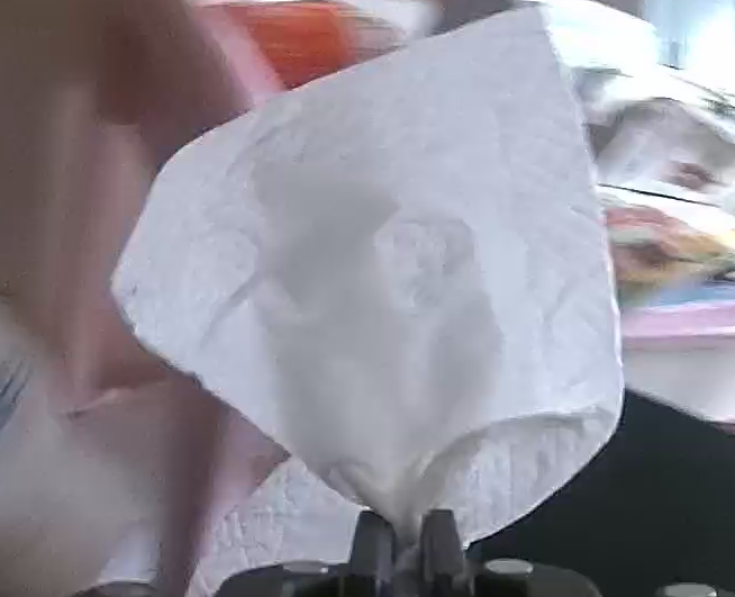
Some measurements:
Input: Is the gap between the camera and the spot at pixel (710, 143) smaller than 1 meter? Answer yes or no.
Output: yes
Input: Okay, the spot at pixel (414, 297) versus the spot at pixel (662, 555): which one's closer to the camera?
Output: The spot at pixel (414, 297).
Input: How far into the scene is the spot at pixel (480, 249), counting from the camera?
Output: That's 0.134 meters.
Input: Work out how far the spot at pixel (570, 443) is from the camera's viewpoint.
Output: Estimated at 0.126 meters.
